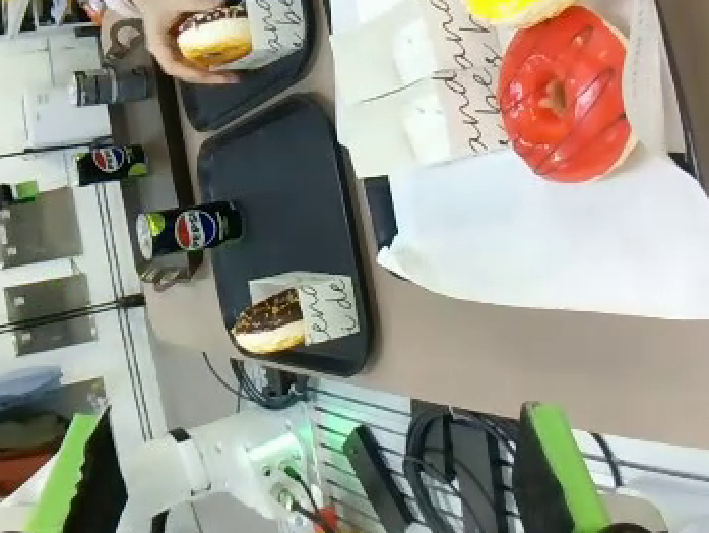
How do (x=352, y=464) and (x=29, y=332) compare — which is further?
(x=29, y=332)

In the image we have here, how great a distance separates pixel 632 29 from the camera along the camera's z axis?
1.026 feet

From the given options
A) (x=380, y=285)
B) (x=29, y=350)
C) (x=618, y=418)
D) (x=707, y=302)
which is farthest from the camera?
(x=29, y=350)

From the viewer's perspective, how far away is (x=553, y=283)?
0.422 m

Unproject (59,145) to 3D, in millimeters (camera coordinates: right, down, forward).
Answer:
(-1474, -598, 3448)

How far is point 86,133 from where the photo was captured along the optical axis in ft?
11.505

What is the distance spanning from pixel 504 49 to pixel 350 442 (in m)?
0.704

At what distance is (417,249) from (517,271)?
3.78 inches

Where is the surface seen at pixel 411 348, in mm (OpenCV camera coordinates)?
(48, 68, 608)

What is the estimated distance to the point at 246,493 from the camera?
3.685 feet

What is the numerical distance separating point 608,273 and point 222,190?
568 mm

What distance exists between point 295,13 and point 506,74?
0.293 meters

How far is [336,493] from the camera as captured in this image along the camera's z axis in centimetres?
109.5

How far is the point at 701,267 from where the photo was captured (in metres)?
0.329

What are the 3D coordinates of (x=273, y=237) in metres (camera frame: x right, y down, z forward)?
(-0.086, -0.031, 0.774)

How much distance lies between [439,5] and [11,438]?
339.7cm

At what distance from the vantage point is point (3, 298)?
318.1 cm

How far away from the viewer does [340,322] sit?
0.665 metres

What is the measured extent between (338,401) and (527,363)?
0.581m

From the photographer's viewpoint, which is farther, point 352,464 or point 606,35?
point 352,464

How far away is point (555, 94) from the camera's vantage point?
372mm

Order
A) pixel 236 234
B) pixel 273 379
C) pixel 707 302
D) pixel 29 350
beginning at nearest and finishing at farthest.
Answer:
pixel 707 302, pixel 236 234, pixel 273 379, pixel 29 350

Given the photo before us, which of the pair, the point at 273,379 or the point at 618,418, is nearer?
the point at 618,418
